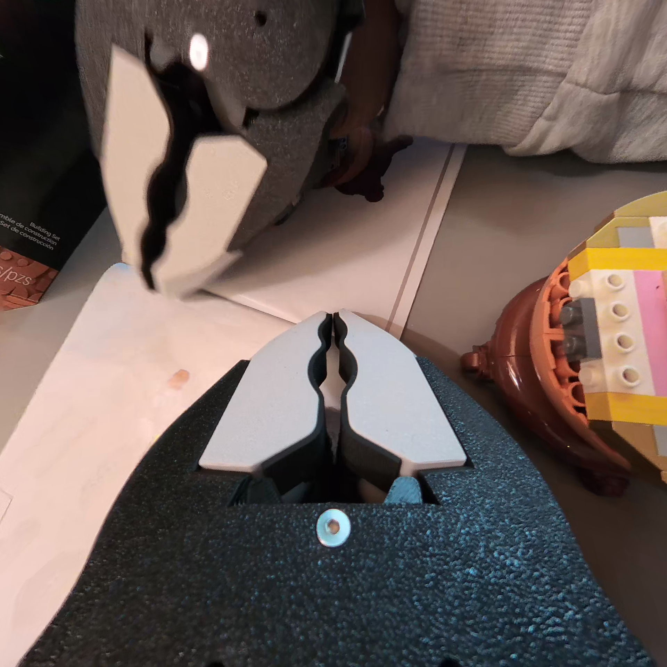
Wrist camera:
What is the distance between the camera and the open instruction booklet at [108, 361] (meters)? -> Roughly 0.158 meters from the viewpoint.
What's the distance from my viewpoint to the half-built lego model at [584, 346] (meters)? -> The half-built lego model at [584, 346] sits about 0.071 meters away.
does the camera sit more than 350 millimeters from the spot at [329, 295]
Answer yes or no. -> no
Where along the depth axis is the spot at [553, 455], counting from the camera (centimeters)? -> It's 11.8 centimeters away.
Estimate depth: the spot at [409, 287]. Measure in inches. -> Roughly 5.8 inches from the viewpoint.
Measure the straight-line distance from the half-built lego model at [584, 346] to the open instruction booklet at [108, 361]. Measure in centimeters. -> Somewhere around 21.0 centimeters.
